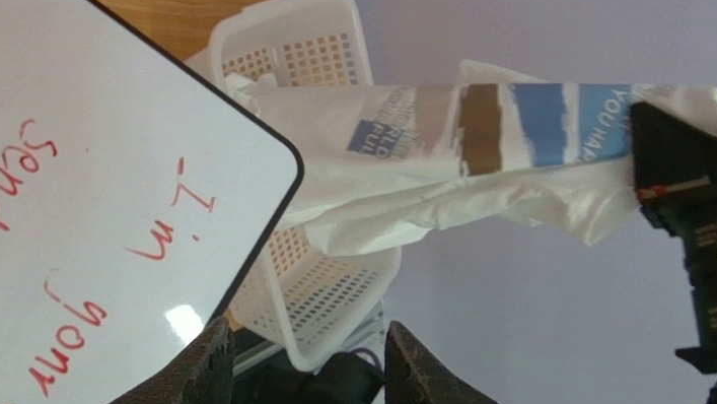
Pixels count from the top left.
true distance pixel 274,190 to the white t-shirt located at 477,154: 17.0 cm
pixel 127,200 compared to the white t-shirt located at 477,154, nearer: pixel 127,200
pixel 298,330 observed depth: 70.3 cm
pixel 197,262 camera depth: 40.4 cm
